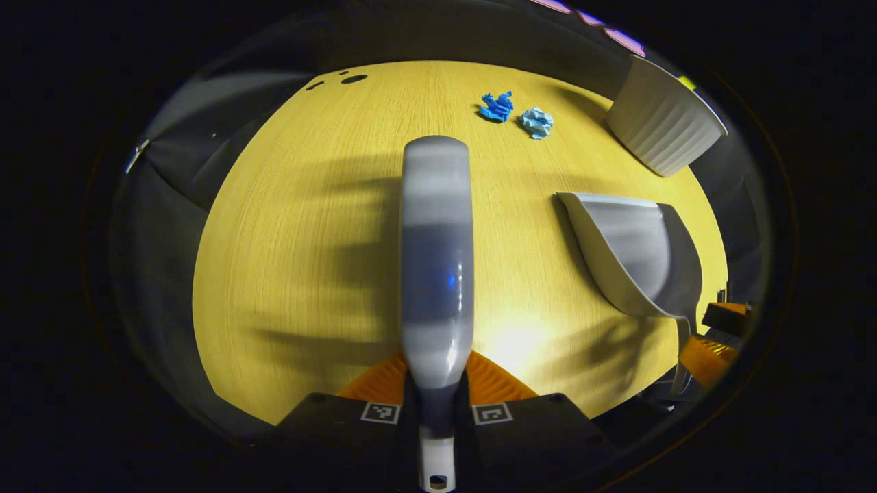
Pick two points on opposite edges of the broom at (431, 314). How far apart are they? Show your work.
Actual size ≈ 3.5 cm
Edges: (401, 314), (473, 314)
Size in pixels = 473 - 401 = 72 px
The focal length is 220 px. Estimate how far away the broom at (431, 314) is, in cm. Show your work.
Depth = focal length * actual size / size in pixels = 220 * 3.5 / 72 = 10.7 cm
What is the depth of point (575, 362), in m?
0.144
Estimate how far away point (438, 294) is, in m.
0.100
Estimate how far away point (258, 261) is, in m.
0.158
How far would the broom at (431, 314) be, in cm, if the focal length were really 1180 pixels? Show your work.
Depth = focal length * actual size / size in pixels = 1180 * 3.5 / 72 = 57.4 cm
